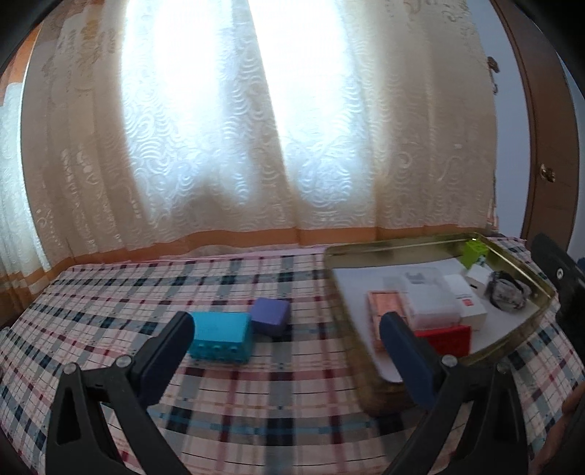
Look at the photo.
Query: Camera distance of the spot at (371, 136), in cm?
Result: around 30 centimetres
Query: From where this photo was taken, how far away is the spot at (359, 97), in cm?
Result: around 26 centimetres
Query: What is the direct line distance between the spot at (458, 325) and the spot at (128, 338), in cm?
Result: around 35 centimetres
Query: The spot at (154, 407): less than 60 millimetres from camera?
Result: nope
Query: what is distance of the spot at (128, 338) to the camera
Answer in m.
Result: around 0.21 metres
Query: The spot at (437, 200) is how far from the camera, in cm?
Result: around 35 centimetres
